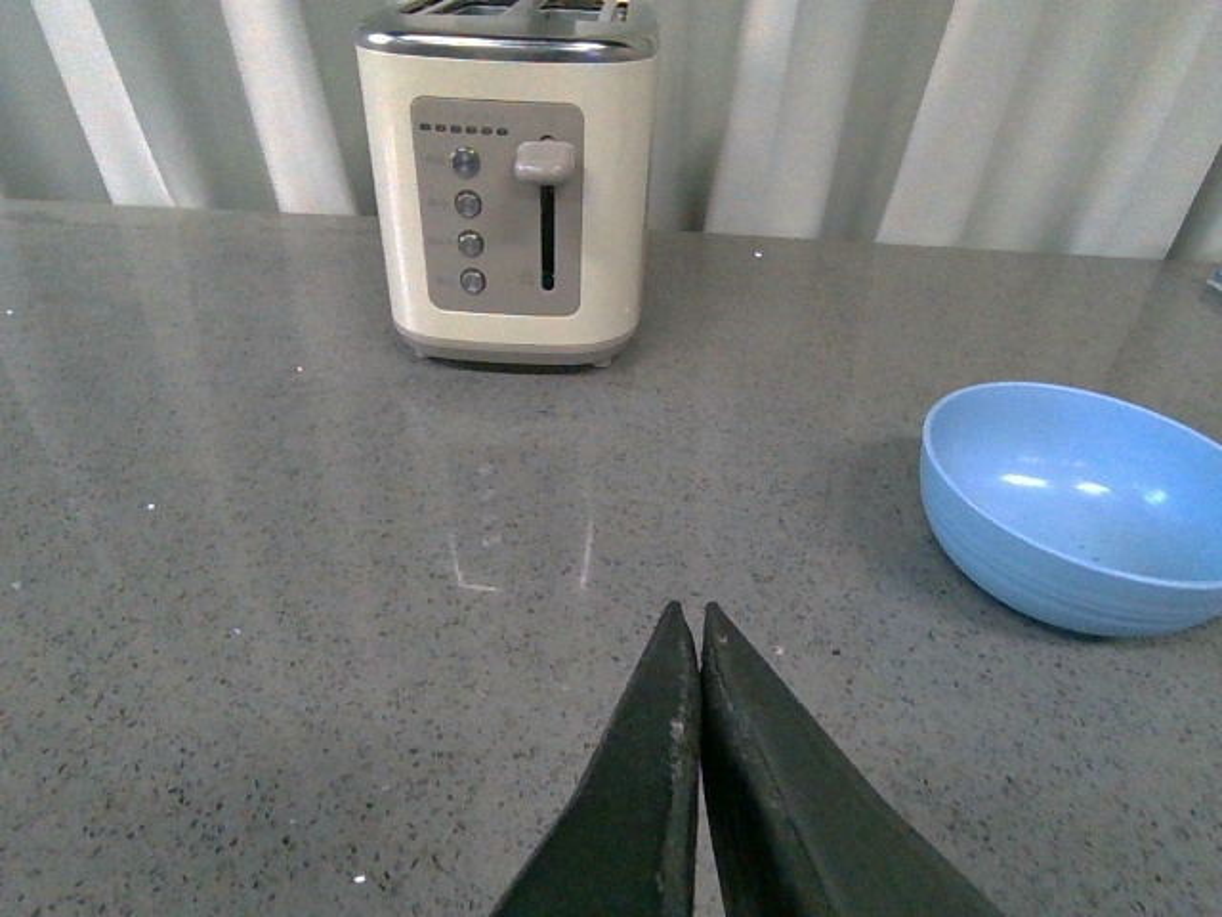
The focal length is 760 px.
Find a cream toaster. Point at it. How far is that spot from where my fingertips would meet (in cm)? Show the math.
Where the fingertips would meet: at (677, 630), depth ≈ 10.2 cm
Cream toaster: at (508, 180), depth ≈ 37.6 cm
Ahead = object depth - fingertip depth = 37.6 - 10.2 = 27.4 cm
Right of the fingertips ≈ -5.9 cm
Down from the fingertips ≈ -16.5 cm
Total distance = √(ahead² + right² + down²) = √(27.4² + (-5.9)² + (-16.5)²) = 32.5 cm
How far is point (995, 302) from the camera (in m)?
0.60
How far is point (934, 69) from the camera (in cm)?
59.4
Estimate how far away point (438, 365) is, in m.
0.47
